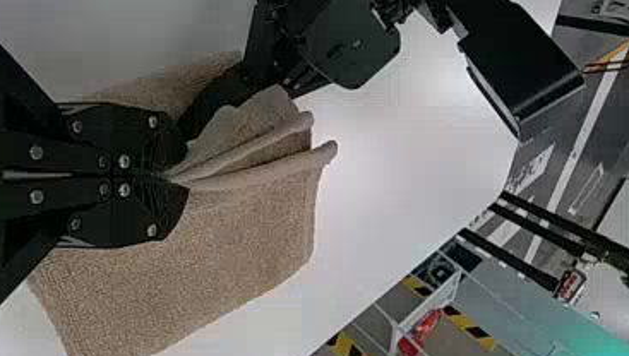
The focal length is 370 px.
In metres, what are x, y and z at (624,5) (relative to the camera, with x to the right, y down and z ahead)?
(2.254, -1.254, 2.671)

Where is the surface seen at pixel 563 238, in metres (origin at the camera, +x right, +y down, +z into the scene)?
(1.360, 0.333, 2.028)

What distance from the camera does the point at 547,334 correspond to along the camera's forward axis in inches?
85.19

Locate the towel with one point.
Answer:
[203, 264]

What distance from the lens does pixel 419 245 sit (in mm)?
633

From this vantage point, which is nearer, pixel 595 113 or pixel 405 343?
pixel 405 343

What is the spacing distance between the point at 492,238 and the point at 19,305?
4377mm

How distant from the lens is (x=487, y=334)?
2.15 metres

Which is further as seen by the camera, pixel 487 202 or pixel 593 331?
pixel 593 331

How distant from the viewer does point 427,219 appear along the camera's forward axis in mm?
610

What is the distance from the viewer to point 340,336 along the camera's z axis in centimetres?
218.8

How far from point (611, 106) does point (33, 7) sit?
6.25 m

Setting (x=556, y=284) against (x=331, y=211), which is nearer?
(x=331, y=211)

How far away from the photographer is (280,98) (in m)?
0.25

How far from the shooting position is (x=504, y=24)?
0.19 metres

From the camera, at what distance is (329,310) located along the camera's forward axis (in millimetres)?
531

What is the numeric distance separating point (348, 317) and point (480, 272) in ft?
7.48

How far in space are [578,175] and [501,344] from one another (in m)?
4.43
